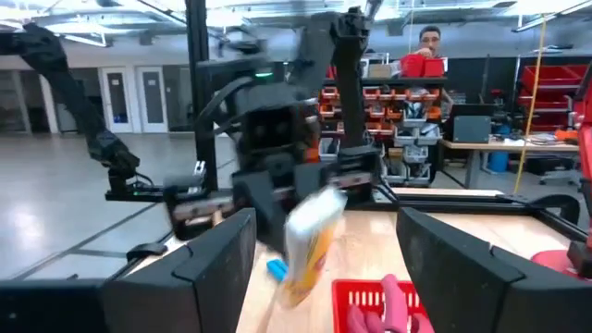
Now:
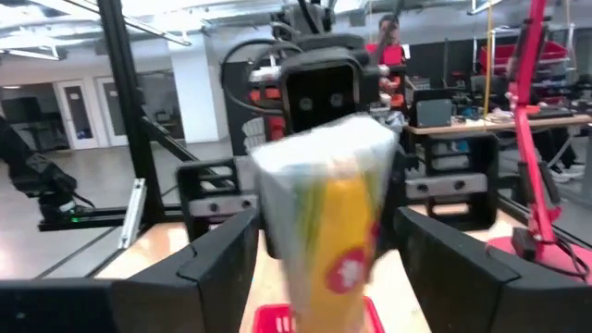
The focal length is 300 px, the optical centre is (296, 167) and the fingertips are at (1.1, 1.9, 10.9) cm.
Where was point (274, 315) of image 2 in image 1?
[347, 289]
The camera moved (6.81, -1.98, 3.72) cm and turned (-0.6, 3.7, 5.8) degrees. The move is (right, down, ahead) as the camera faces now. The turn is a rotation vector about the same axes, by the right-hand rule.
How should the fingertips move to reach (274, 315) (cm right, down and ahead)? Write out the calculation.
Same point in image 1: (347, 289)
Lens distortion: small
Corrected for the turn = (347, 289) rotated by (0.6, -3.7, -5.8) degrees = (339, 279)
Disparity in x = 339 - 274 = 65 px
Pixels from centre = 339 - 296 = 43 px
Depth = (focal length · move right - pixels from centre · move ahead) / disparity = (300 · 6.81 - 43 · 3.72) / 65 = (2043 - 159.96) / 65 = 1883.04 / 65 = 29.0 cm
Right of the camera ≈ -2.2 cm
Down from the camera ≈ 14.4 cm
From the fingertips = (right, down, depth) - fingertips = (-2.2, 14.4, 29.0) - (1.1, 1.9, 10.9) = (-3.3, 12.5, 18.1) cm
Between the fingers? no
